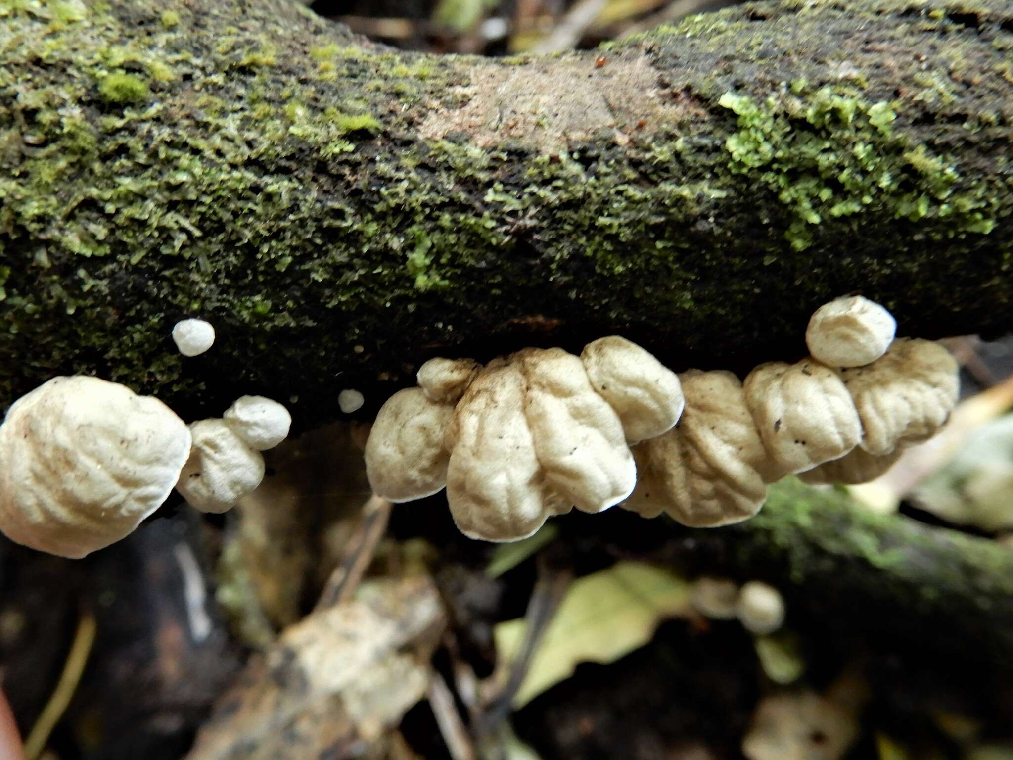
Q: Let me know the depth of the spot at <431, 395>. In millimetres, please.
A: 66
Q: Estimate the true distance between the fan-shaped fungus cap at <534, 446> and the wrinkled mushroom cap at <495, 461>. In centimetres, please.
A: 0.3
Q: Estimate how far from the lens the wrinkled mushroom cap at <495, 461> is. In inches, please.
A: 2.3
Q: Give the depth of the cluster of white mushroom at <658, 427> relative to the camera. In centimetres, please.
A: 6.3
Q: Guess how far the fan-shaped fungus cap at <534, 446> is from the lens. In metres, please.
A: 0.060
